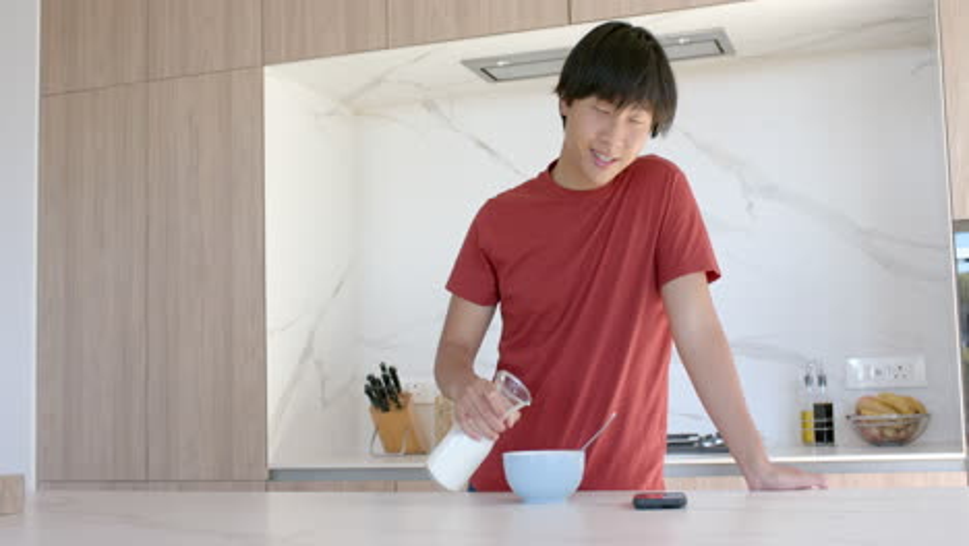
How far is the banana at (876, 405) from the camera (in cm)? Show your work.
Opposite edges: (854, 412), (898, 412)
Physical size parallel to the image plane ≈ 10.6 cm
Apparent size = 898 - 854 = 44 px
Focal length ≈ 1160 px
Distance from the camera = focal length × physical size / apparent size = 1160 × 10.6 / 44 = 279.5 cm
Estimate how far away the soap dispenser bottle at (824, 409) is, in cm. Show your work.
Opposite edges: (819, 364), (822, 445)
Physical size parallel to the image plane ≈ 20.3 cm
Apparent size = √((822 - 819)² + (445 - 364)²) = 81 px
Distance from the camera = focal length × physical size / apparent size = 1160 × 20.3 / 81 = 290.7 cm
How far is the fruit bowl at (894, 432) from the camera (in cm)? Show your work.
Opposite edges: (848, 420), (930, 419)
Physical size parallel to the image plane ≈ 19.2 cm
Apparent size = √((930 - 848)² + (420 - 419)²) = 82 px
Distance from the camera = focal length × physical size / apparent size = 1160 × 19.2 / 82 = 271.6 cm
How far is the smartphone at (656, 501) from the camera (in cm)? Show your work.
Opposite edges: (631, 501), (687, 499)
Physical size parallel to the image plane ≈ 5.3 cm
Apparent size = √((687 - 631)² + (501 - 499)²) = 56 px
Distance from the camera = focal length × physical size / apparent size = 1160 × 5.3 / 56 = 109.8 cm
